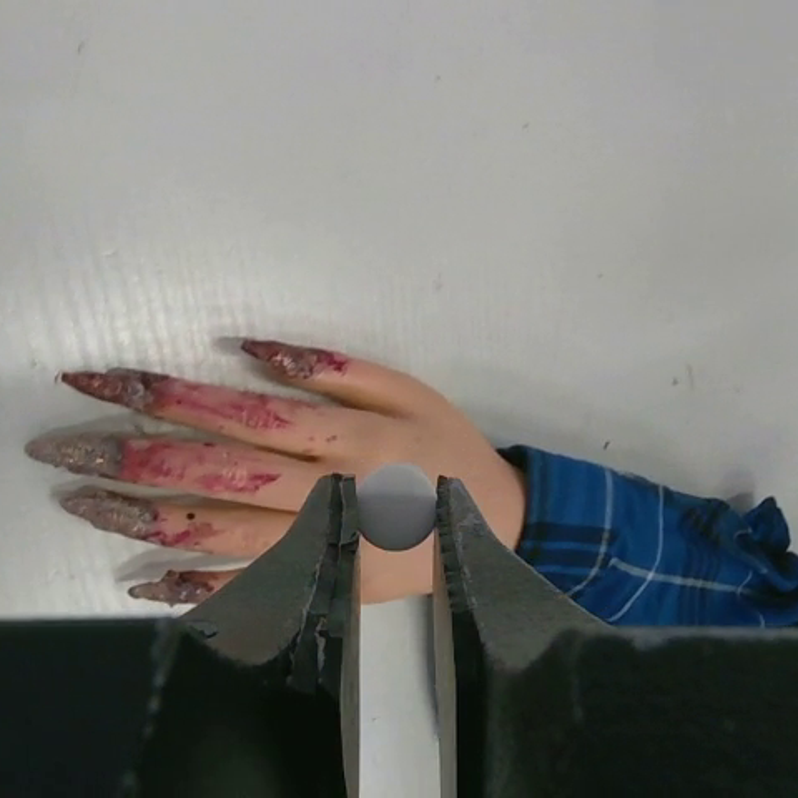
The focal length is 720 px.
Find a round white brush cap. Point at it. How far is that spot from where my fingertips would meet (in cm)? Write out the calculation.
Where the fingertips would meet: pixel (402, 495), depth: about 14.9 cm
Round white brush cap: pixel (396, 509), depth: about 12.8 cm
Forward = object depth - fingertip depth = 12.8 - 14.9 = -2.1 cm
Right of the fingertips: about -0.1 cm
Down from the fingertips: about 0.0 cm
Total distance = sqrt(forward^2 + right^2 + down^2) = sqrt((-2.1)^2 + (-0.1)^2 + 0.0^2) = 2.1 cm
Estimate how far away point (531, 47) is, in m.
0.324
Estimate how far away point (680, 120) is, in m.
0.396
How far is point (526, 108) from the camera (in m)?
0.325
